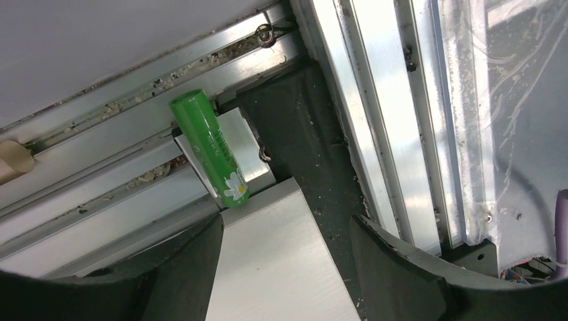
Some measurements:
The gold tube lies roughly 13 centimeters from the fingertips.
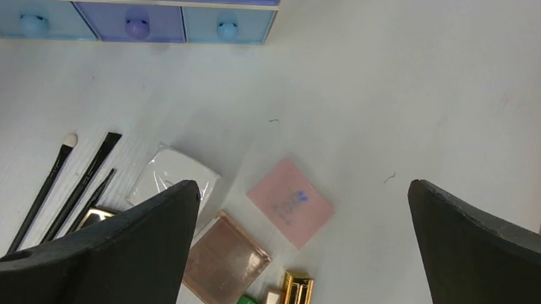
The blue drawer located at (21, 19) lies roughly 28 centimeters from the fingertips.
